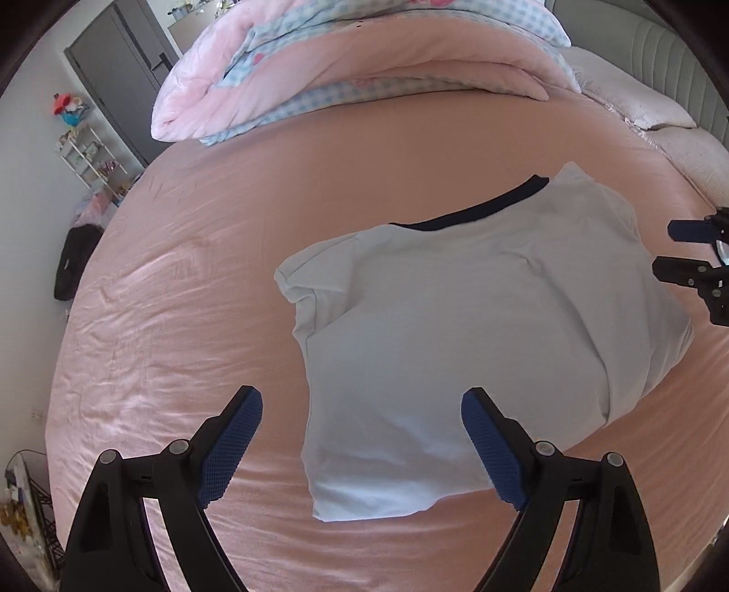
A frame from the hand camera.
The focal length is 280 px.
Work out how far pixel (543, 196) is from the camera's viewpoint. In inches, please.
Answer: Around 8.9 in
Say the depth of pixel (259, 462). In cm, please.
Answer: Around 19.9 cm
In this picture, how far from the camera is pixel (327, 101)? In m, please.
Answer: Around 0.498 m
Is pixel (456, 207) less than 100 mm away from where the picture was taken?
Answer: No
